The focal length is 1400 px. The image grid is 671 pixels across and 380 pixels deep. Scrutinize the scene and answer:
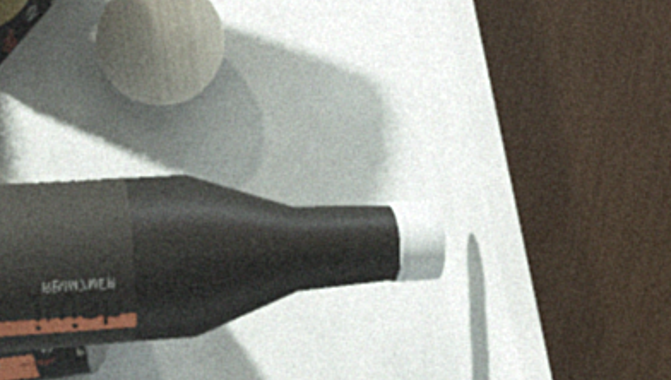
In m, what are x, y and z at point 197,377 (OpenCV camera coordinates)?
(-0.059, 0.080, 0.597)

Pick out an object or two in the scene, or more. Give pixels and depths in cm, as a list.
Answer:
- bottle (74,262): 47.4 cm
- ball (160,40): 58.6 cm

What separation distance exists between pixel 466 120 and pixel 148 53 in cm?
14.6

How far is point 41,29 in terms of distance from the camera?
25.29 inches

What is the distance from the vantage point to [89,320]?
48.1 centimetres

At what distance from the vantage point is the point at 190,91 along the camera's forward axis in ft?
1.987

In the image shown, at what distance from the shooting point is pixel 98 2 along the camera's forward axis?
0.649 meters

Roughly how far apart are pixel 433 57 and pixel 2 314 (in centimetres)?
20.5

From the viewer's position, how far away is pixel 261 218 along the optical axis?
1.645ft

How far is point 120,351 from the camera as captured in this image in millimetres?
598

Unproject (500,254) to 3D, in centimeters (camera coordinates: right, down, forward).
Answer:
(5.8, 2.3, 50.0)

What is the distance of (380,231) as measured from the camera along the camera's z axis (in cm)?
51.5

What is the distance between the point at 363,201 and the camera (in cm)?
62.6
